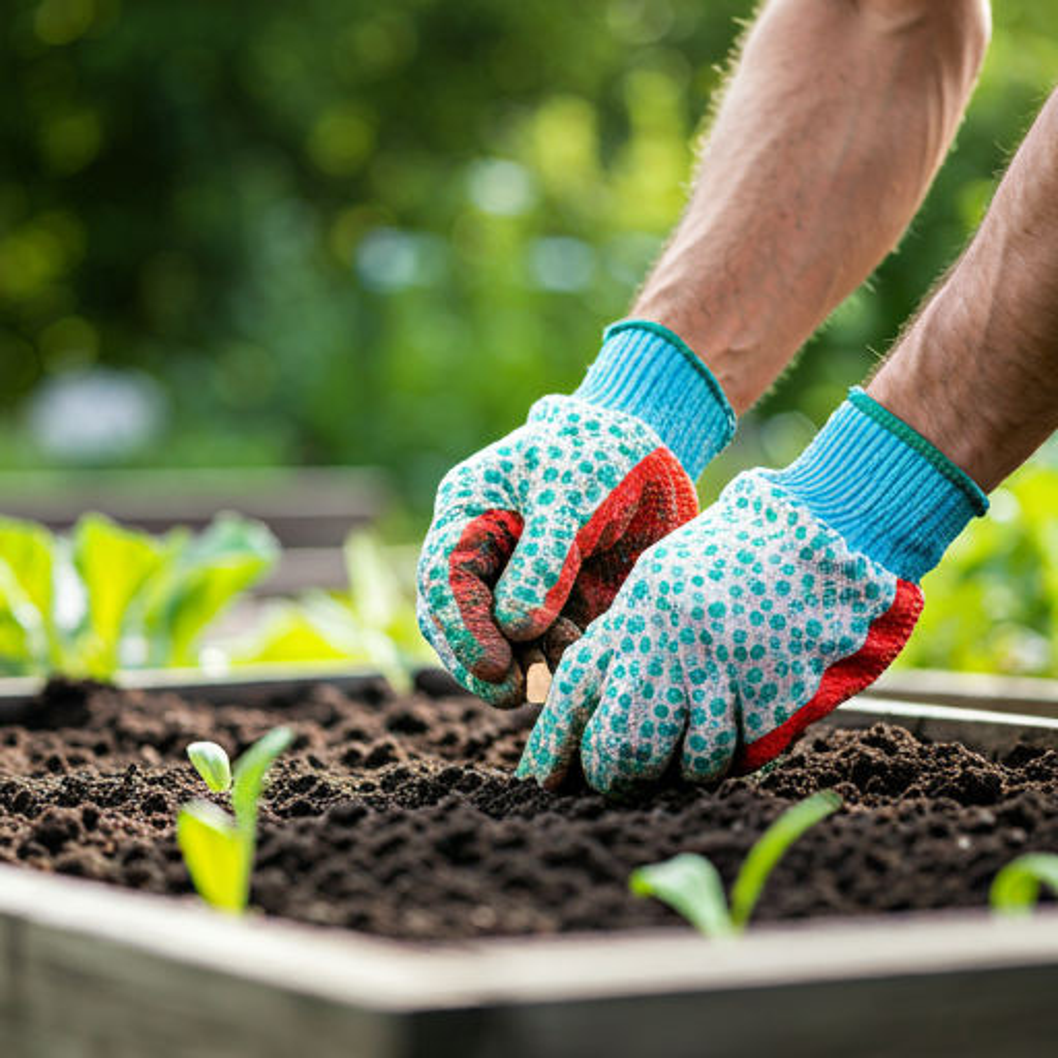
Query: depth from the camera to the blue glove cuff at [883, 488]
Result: 32.5 in
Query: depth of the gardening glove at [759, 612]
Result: 32.0 in
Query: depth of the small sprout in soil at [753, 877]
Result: 25.4 in
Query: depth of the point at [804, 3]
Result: 39.8 in
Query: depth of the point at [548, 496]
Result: 34.3 in
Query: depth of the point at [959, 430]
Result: 32.2 in
